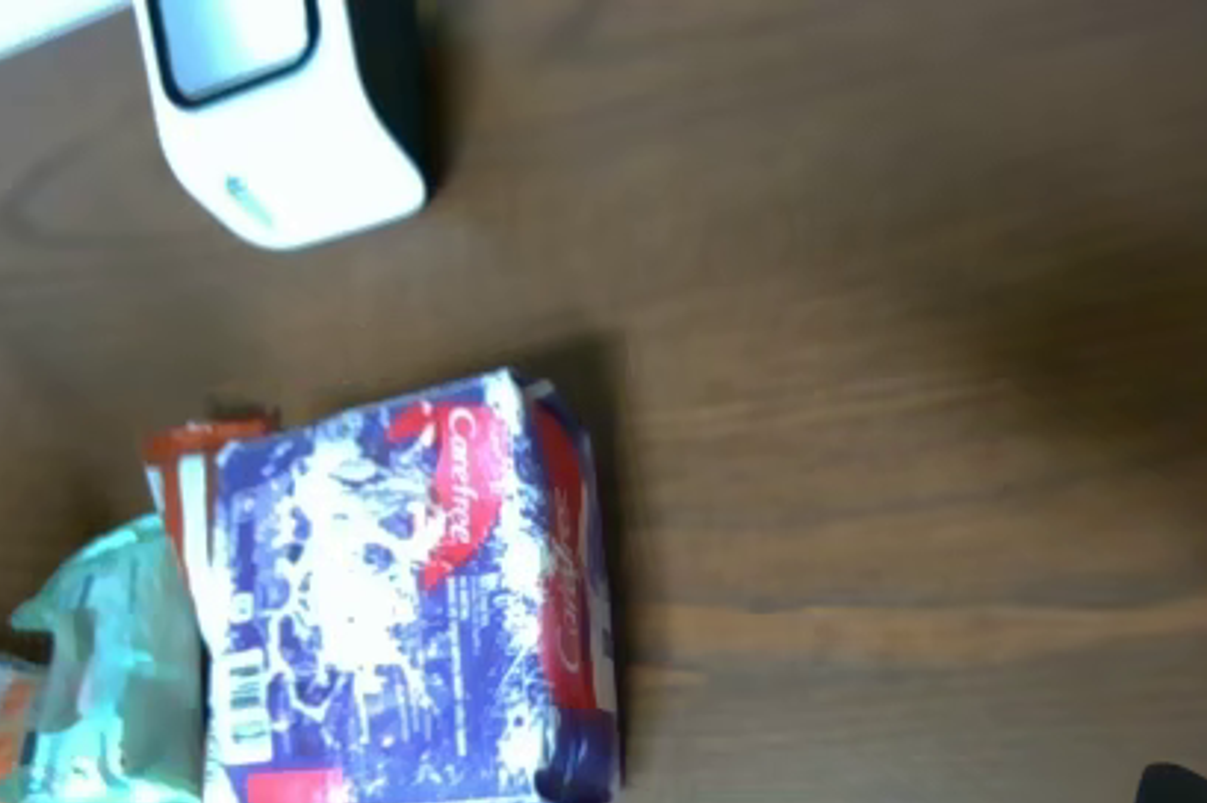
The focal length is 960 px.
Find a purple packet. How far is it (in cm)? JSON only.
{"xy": [411, 653], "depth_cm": 26.1}
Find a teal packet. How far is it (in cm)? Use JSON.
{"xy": [116, 742], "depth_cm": 32.3}
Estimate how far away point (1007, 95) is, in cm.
29.1
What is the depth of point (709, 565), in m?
0.297
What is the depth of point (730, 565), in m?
0.294
